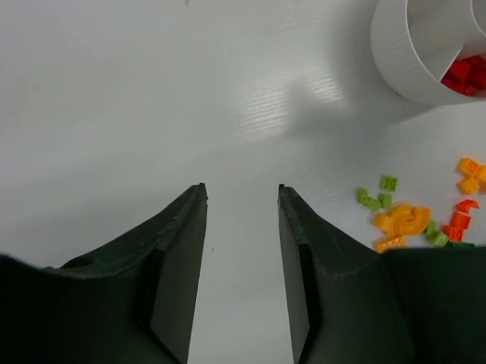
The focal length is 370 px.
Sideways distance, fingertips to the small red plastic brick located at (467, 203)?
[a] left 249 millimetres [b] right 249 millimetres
[b] right 249 millimetres
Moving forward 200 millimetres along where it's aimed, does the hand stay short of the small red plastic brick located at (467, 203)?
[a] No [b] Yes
[a] No
